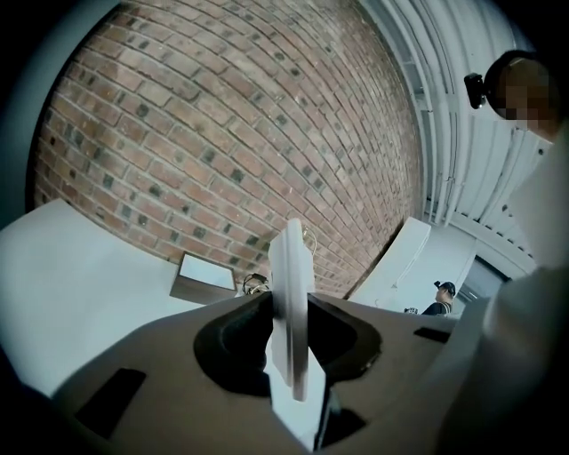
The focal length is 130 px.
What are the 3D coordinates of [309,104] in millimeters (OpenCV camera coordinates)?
(90, -448, 383)

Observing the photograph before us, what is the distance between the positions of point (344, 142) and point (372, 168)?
288 millimetres

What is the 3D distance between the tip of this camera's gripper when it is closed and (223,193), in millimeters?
399

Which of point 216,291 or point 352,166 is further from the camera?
point 352,166

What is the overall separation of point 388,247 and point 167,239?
1847 millimetres

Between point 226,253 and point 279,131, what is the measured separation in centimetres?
48.9

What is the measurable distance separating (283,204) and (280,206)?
13 mm

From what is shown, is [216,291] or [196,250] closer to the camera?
[216,291]

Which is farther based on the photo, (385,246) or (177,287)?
(385,246)

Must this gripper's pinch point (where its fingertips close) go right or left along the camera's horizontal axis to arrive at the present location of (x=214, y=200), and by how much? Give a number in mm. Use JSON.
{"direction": "left", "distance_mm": 238}

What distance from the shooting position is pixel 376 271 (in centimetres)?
114.6

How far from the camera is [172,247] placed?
0.395 metres

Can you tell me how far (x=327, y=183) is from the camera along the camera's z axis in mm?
571

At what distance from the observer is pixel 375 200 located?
2.624ft

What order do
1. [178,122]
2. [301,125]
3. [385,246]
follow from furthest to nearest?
[385,246] → [301,125] → [178,122]

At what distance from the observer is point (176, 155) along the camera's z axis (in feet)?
0.977

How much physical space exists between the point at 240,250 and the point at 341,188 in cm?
55.1

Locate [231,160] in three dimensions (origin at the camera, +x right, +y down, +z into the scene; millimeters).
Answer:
(-166, -208, 375)

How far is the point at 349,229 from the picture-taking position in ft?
2.612

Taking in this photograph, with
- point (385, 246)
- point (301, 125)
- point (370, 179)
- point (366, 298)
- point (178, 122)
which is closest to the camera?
point (178, 122)

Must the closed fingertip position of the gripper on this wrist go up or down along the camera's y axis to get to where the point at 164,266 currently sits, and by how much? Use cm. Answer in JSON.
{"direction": "down", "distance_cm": 8.7}

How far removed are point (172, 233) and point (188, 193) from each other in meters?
0.154

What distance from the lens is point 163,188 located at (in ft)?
1.036

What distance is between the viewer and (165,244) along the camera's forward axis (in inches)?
15.00

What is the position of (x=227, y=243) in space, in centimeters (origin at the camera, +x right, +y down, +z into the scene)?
(-22.1, 6.1, 48.7)

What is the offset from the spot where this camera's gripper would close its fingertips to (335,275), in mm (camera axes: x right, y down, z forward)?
(382, 317, 859)

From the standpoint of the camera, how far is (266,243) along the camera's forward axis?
0.567m
